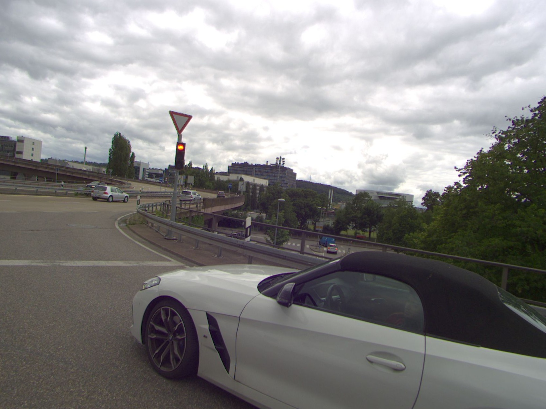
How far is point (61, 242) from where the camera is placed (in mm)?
8913

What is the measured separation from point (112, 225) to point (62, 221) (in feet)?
6.35

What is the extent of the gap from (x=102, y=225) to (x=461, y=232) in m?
19.3

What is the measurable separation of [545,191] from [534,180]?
2.37 meters

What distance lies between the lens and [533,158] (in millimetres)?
14482

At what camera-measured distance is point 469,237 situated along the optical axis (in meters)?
18.2

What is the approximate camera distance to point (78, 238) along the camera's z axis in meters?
9.92

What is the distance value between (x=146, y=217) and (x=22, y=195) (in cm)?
1888

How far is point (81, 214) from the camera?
1785cm

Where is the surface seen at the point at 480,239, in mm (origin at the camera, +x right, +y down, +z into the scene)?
(10463, 1714, 17115)

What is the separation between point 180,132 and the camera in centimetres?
1190

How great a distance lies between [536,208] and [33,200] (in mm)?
29021

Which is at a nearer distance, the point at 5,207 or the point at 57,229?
the point at 57,229

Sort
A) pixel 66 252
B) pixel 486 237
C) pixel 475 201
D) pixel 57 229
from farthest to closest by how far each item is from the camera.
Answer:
pixel 486 237, pixel 475 201, pixel 57 229, pixel 66 252

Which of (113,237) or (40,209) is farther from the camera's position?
(40,209)

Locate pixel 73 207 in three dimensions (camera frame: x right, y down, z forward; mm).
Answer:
(-13127, 205, 21948)

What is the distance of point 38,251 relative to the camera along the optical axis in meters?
7.39

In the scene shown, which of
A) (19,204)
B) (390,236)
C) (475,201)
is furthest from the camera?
(390,236)

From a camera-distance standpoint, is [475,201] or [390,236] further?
[390,236]

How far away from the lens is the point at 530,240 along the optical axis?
1484cm

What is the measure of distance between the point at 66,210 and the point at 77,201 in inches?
361

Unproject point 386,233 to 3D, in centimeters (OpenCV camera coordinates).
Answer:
(2063, 511, 6137)

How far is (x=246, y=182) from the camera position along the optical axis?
73.1 m
